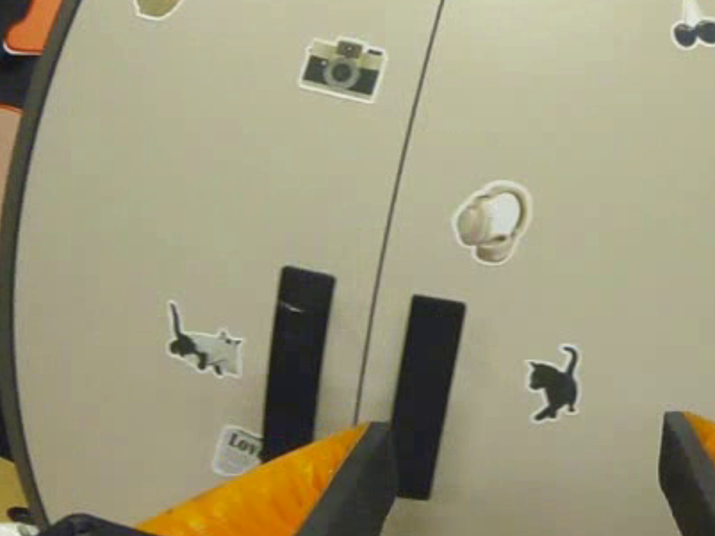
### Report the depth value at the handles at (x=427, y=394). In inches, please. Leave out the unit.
12.8

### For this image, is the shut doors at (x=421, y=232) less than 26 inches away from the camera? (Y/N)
Y.

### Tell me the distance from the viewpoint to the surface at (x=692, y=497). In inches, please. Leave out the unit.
4.1

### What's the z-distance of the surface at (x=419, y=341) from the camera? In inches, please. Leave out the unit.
12.8

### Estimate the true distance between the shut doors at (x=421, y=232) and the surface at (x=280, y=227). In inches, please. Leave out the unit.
3.3

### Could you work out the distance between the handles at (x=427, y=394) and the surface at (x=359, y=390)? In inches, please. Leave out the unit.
1.7

